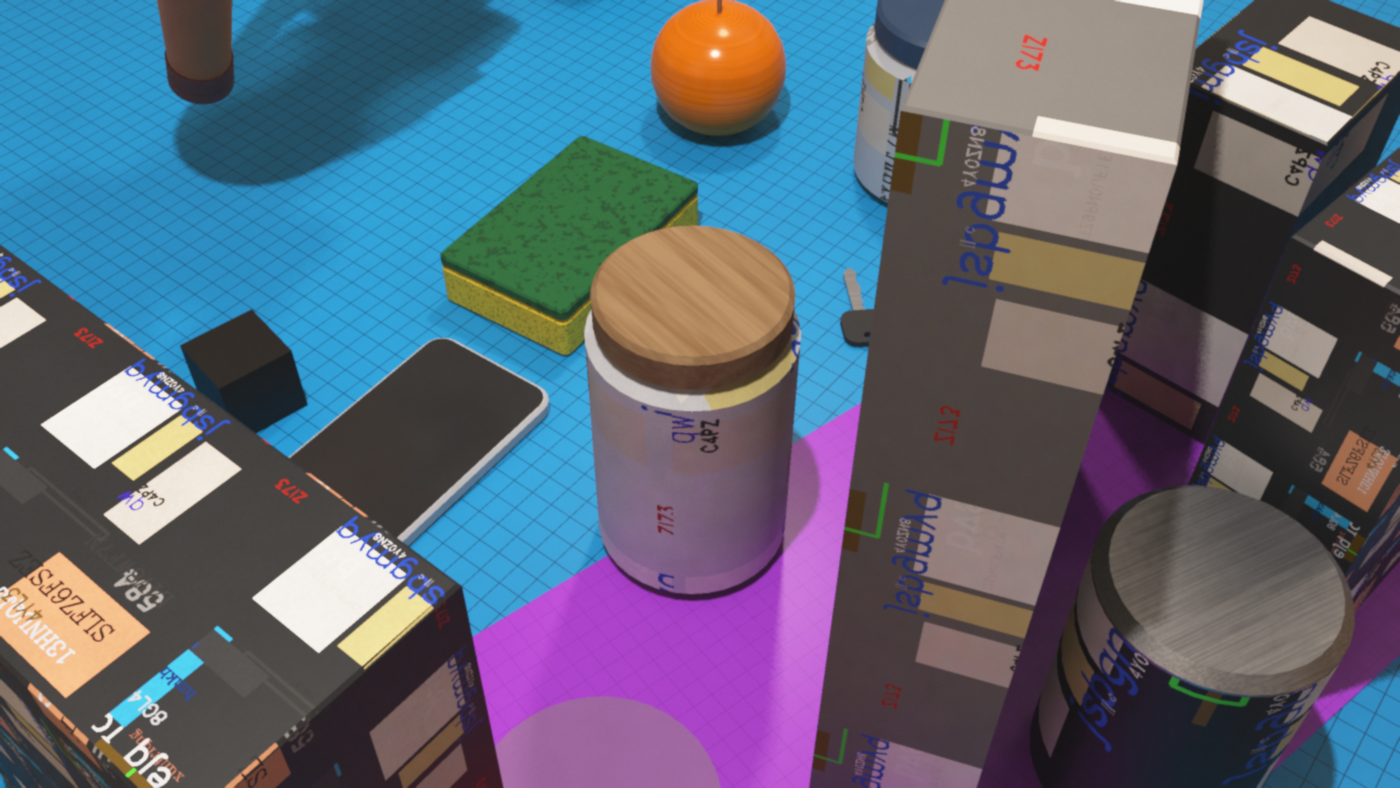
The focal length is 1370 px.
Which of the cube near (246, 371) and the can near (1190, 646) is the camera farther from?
cube
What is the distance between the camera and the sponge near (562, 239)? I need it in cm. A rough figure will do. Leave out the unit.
62
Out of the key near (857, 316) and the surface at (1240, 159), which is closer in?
surface at (1240, 159)
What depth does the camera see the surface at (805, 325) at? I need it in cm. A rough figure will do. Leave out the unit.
63
